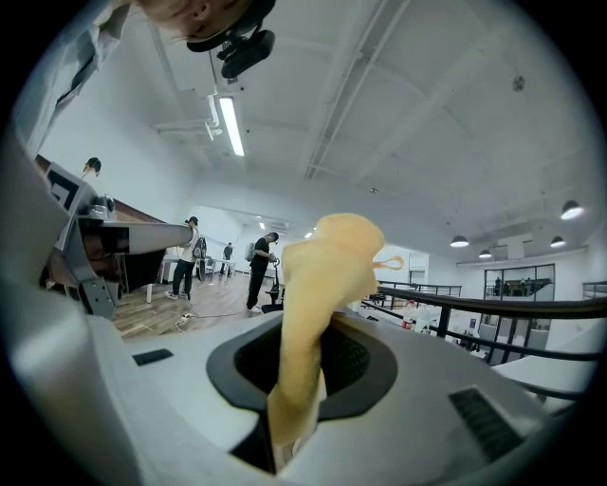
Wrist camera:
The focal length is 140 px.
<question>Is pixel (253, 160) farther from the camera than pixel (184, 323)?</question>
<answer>Yes</answer>
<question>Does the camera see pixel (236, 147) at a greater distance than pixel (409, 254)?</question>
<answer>No</answer>
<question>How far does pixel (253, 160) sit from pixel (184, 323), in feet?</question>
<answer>distance from pixel (184, 323) to pixel (253, 160) is roughly 11.7ft</answer>
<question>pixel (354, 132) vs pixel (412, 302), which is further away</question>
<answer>Between pixel (412, 302) and pixel (354, 132), the one that lies farther from the camera is pixel (354, 132).</answer>
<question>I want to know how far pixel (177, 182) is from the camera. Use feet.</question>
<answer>Pixel (177, 182) is at a depth of 8.3ft.</answer>
